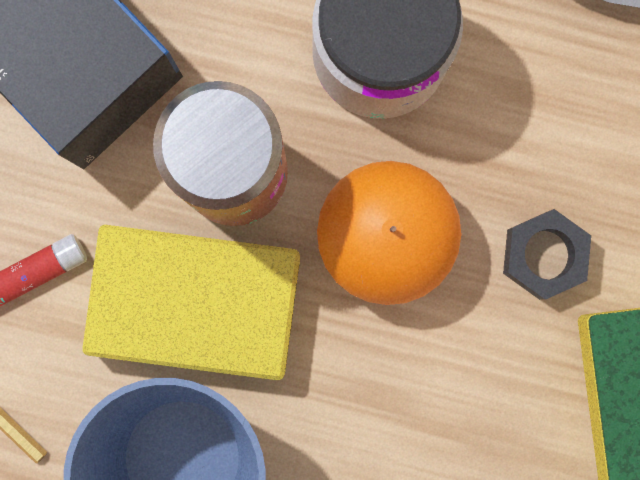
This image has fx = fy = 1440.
> How much distance separates the camera from the nut near 572,242?
27.6 inches.
> I need to know: is the sponge near 191,302 over 46 inches from the camera? Answer yes or no.
No.
> Let me know whether the can near 222,152 is farther from the camera than 40 inches. Answer yes or no.
No.
> Depth of the surface at 411,271 from the viewer?
26.1 inches.
